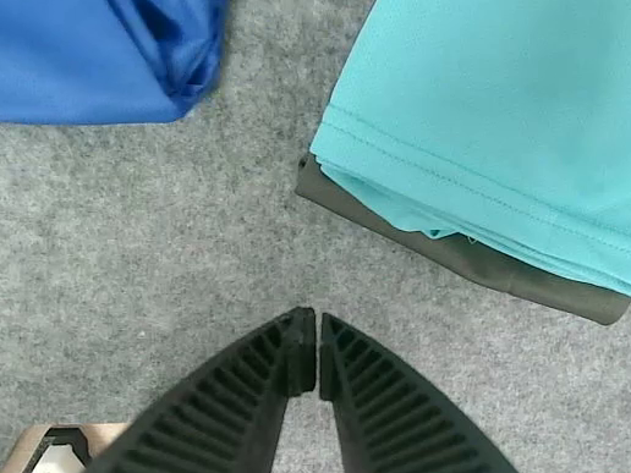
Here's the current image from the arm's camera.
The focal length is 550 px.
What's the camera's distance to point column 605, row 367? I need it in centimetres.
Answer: Close to 28.1 cm.
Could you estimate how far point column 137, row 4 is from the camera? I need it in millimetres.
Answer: I'd estimate 211 mm.
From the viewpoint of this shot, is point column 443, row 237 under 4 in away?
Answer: Nope
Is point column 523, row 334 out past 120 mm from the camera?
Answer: Yep
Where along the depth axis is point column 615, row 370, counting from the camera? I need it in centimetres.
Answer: 28.2 cm from the camera.
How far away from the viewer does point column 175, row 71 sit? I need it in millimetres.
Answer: That's 220 mm.
